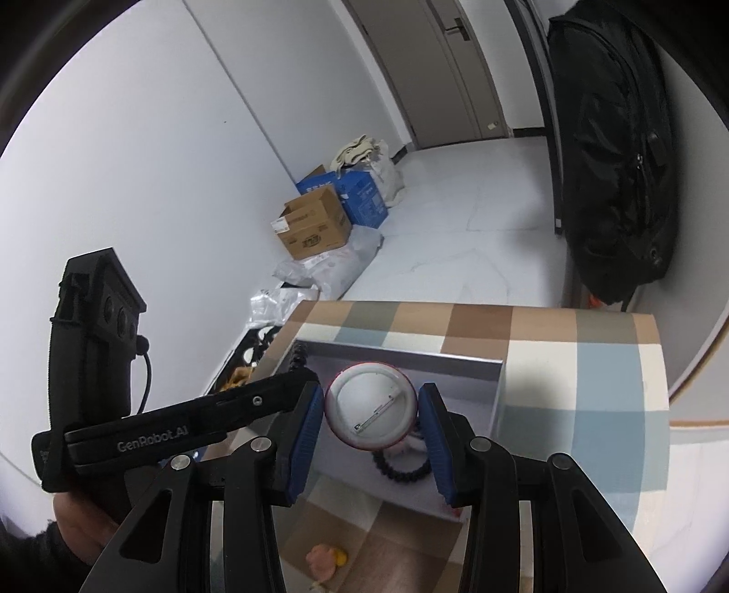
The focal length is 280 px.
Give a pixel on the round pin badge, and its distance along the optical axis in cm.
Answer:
[370, 405], 12.0 cm

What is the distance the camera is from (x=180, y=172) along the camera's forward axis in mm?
763

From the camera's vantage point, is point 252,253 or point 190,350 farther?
point 252,253

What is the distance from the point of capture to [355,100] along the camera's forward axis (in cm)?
156.3

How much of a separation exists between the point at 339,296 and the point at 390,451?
3.028ft

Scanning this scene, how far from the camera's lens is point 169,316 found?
2.680ft

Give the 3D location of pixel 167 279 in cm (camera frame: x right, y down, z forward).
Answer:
(-72.5, -13.4, 80.0)

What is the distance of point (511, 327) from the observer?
23.9 cm

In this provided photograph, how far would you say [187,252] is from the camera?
85.3 cm

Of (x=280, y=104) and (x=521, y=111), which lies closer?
(x=280, y=104)

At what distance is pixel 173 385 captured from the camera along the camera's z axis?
0.828 metres

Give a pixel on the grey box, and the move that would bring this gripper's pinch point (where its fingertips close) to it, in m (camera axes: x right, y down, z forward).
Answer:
[455, 367], offset (0.055, -0.003, 0.051)

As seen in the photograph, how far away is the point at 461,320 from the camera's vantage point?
271 mm

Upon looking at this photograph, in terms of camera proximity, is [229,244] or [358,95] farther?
[358,95]

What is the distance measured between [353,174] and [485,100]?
1416 mm

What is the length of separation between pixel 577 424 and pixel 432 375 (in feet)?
0.401

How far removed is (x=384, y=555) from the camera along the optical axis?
148mm

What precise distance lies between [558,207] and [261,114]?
4.399 feet

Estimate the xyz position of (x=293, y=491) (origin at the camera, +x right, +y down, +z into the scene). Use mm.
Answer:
(-21, 47, 64)
